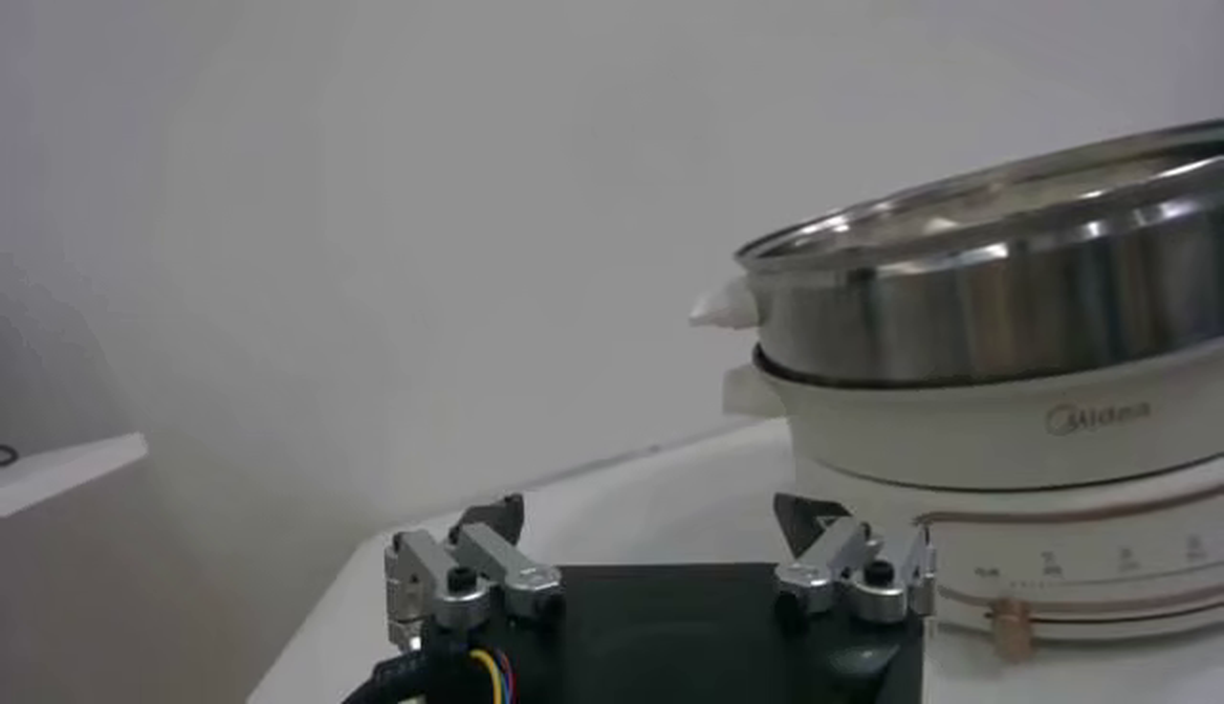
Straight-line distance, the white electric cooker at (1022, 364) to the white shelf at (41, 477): 58.4 cm.
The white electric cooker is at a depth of 26.8 cm.
